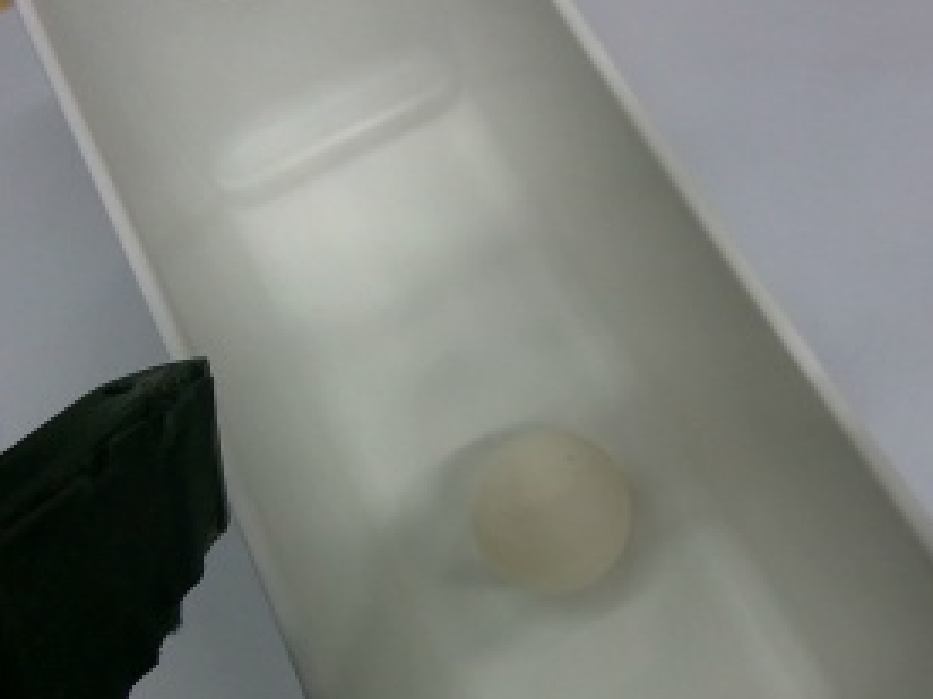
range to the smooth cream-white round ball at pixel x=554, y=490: 8 inches
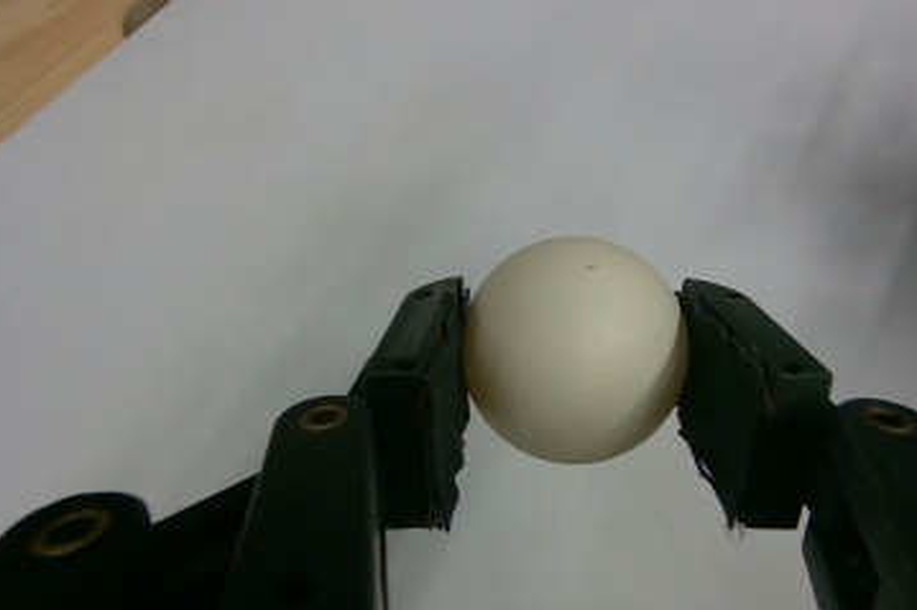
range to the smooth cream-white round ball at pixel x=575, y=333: 3 inches
